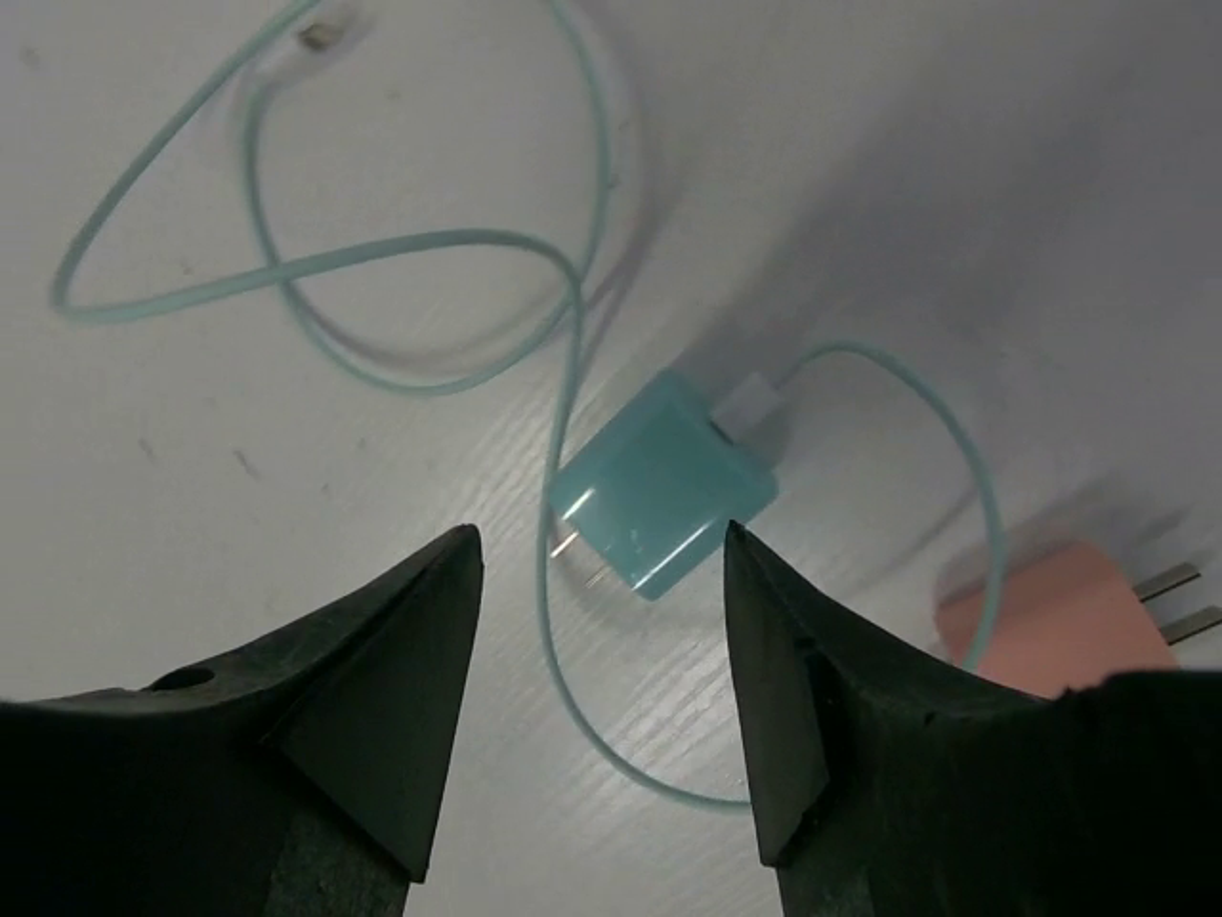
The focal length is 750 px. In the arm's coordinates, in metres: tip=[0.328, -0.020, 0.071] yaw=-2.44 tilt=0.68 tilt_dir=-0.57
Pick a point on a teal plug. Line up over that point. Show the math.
Teal plug: at (665, 482)
Where the gripper would land: (640, 498)
Gap right in the image ~ 0.006 m
Gap up in the image ~ 0.004 m
Image right, in the arm's axes = (cos(yaw), sin(yaw)) = (cos(-2.44), sin(-2.44)) = (-0.764, -0.645)
Image up, in the arm's axes = (-sin(yaw), cos(yaw)) = (0.645, -0.764)
Move = gap right * image right + gap up * image up = 0.006 * (-0.764, -0.645) + 0.004 * (0.645, -0.764) = (-0.002, -0.007) m
New position = tip + move = (0.328, -0.020) + (-0.002, -0.007) = (0.326, -0.027) m
Distance to move = sqrt((-0.002)**2 + (-0.007)**2) = 0.007 m
Lined up to begin with (within 0.02 m)? 0.007 < 0.02, so yes
